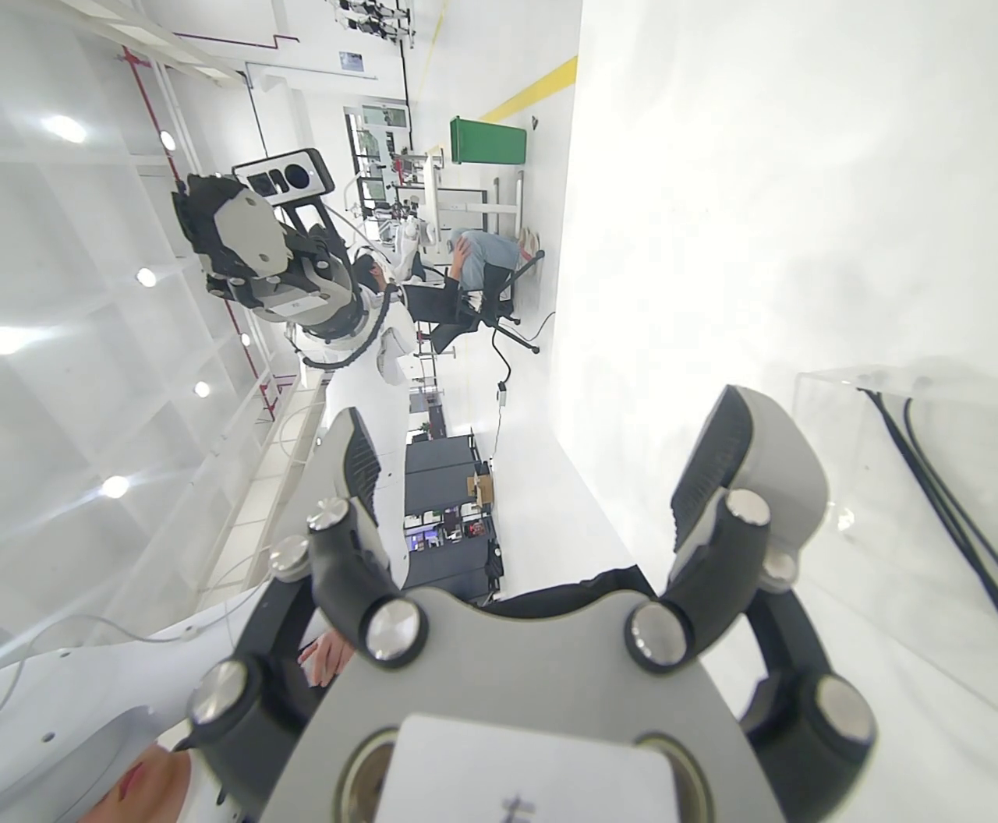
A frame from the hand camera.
[request] The green bin located at (476,141), length end to end (feet)?
[reply] about 1.6 feet
